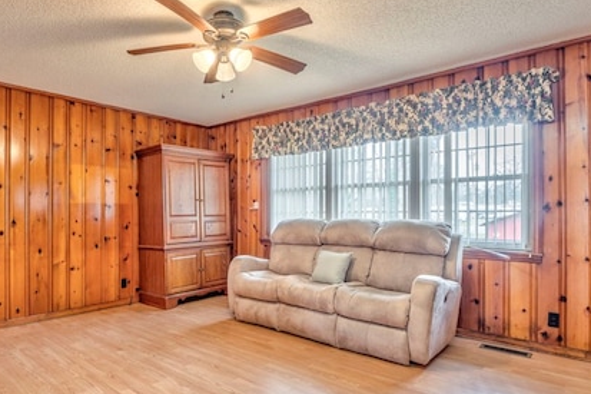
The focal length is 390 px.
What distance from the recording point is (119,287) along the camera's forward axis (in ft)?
15.6

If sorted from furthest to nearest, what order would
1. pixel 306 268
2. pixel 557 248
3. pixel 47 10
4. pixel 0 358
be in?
pixel 306 268 > pixel 557 248 > pixel 0 358 > pixel 47 10

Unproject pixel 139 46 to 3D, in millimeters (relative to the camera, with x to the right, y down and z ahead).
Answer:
(-1270, -1212, 3052)

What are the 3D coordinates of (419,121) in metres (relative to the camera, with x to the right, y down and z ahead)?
(1.22, -0.76, 4.18)

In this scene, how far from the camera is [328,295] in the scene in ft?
11.4

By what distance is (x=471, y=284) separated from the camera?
389 centimetres

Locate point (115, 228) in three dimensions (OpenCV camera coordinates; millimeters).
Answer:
(-2330, 408, 4764)

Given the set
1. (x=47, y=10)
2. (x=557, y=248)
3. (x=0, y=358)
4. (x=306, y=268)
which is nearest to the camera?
(x=47, y=10)

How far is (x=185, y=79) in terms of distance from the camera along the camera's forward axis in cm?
388

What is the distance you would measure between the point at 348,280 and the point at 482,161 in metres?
1.68

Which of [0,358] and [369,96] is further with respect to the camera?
[369,96]

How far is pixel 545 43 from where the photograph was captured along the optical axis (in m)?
3.50

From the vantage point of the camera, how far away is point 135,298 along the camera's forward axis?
4.91m

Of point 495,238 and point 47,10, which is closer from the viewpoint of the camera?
point 47,10

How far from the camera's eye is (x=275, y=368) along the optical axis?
2901 millimetres

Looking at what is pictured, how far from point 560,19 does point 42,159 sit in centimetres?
488

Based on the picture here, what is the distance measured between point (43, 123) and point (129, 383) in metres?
3.15

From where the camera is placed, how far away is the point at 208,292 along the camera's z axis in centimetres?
524

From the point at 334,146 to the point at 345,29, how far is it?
1.93 m

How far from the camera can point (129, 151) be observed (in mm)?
4982

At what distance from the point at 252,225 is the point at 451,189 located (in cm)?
262

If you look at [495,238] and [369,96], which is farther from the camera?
[369,96]

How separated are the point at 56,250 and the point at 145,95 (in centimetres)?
205
